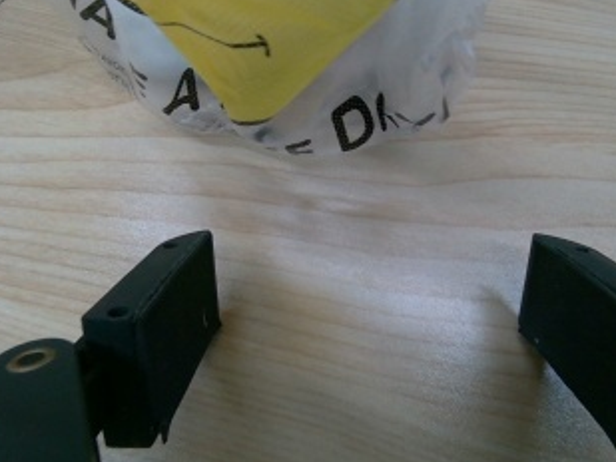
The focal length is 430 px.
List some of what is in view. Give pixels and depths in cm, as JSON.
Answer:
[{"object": "bag", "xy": [309, 50], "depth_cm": 6.6}]

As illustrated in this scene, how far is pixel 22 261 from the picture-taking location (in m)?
0.115

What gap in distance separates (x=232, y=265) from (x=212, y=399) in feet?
0.106

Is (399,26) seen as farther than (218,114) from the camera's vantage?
No

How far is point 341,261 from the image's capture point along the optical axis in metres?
0.111

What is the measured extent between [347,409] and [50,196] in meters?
0.099

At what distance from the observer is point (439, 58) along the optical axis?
0.075 meters

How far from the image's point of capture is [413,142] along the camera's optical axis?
12.9 cm

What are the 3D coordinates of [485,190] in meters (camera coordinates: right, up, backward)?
(0.050, 0.012, -0.119)

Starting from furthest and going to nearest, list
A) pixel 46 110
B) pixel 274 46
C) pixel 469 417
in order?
pixel 46 110
pixel 469 417
pixel 274 46

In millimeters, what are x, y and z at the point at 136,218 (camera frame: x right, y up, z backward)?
(-46, 4, -120)

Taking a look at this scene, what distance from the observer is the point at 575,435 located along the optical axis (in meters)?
0.088

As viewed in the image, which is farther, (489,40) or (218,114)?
(489,40)

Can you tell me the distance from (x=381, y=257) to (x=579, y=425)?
5.7 centimetres

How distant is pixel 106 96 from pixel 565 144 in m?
0.145

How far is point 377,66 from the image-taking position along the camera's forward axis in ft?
0.274

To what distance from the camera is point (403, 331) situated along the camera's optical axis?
0.332 feet

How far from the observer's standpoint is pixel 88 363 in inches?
2.49
